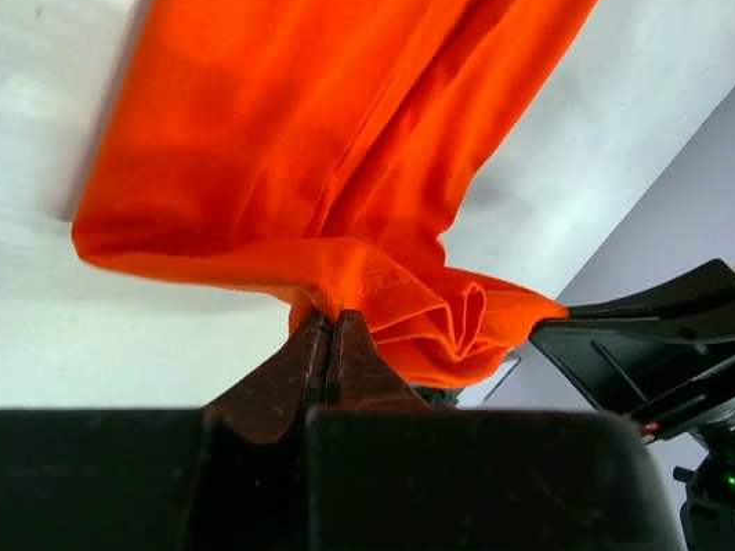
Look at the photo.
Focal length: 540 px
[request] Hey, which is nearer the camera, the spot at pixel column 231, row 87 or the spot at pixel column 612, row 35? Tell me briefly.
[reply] The spot at pixel column 231, row 87, I think.
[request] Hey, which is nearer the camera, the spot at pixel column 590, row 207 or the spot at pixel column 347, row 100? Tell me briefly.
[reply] The spot at pixel column 347, row 100, I think.
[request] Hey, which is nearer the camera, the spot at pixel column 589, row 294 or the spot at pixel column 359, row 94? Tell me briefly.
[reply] The spot at pixel column 359, row 94, I think.
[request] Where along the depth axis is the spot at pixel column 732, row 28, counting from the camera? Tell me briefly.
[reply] The camera is 20.2 inches from the spot at pixel column 732, row 28.
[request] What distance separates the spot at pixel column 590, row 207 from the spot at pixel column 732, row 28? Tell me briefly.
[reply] 8.3 inches
